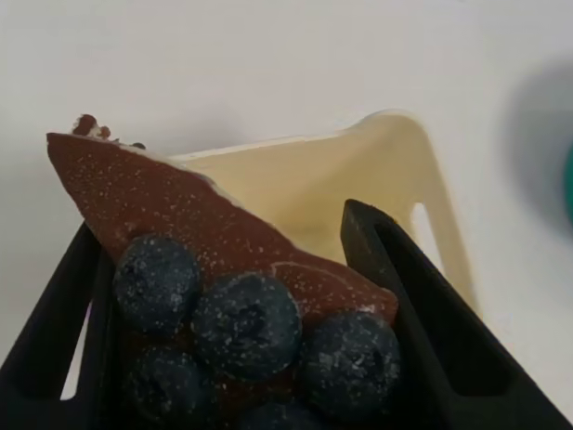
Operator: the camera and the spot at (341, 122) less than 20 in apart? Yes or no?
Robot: Yes.
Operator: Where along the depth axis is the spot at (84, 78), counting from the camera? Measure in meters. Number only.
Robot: 0.338
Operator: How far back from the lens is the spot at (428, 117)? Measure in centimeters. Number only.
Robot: 36.3
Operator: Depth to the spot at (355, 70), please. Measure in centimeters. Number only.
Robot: 36.7
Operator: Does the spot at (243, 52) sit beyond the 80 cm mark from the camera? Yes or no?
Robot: No.
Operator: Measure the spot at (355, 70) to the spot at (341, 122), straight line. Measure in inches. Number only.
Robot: 1.4
